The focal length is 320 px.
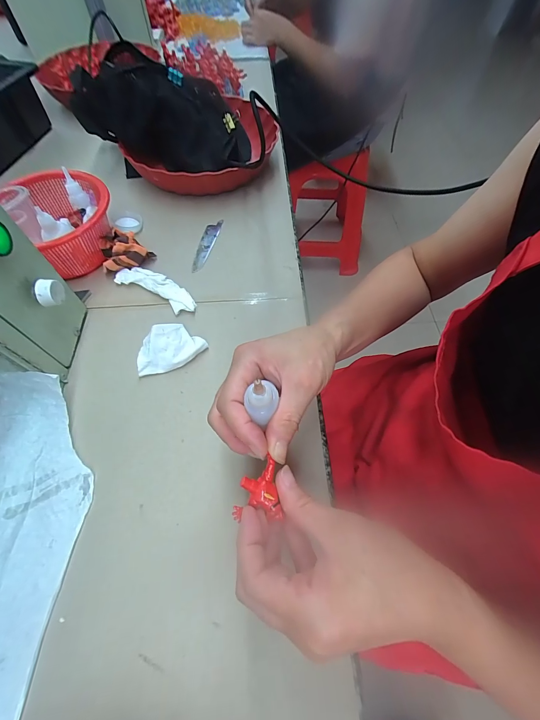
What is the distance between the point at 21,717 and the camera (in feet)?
0.705

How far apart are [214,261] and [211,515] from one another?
309 millimetres

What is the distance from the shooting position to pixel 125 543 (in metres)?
0.268

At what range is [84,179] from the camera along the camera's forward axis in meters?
0.416

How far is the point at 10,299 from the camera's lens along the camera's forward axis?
277mm

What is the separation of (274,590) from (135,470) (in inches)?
7.28

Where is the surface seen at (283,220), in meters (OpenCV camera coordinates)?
(0.020, -0.207, 0.473)

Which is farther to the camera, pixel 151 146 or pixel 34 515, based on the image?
pixel 151 146

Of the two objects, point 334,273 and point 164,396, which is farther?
point 334,273

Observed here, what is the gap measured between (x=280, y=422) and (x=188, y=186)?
41.1cm

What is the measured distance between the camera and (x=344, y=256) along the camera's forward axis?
132.0cm

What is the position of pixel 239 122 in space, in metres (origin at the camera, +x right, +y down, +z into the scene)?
(-0.046, -0.357, 0.477)

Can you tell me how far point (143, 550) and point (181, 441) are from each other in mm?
93

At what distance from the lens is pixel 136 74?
44.1 centimetres

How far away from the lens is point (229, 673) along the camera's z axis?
22.6cm

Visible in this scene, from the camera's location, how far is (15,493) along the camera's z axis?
0.273 meters

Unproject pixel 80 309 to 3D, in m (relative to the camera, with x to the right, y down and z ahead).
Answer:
(-0.224, -0.059, 0.374)

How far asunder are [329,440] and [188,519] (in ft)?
0.628

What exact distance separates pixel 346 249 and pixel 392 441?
1.084m

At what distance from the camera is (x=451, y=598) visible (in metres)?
0.170

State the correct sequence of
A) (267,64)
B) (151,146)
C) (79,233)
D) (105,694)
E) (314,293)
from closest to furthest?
(105,694) → (79,233) → (151,146) → (267,64) → (314,293)

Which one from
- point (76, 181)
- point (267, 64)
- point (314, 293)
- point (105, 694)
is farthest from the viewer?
point (314, 293)

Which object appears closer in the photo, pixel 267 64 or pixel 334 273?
pixel 267 64
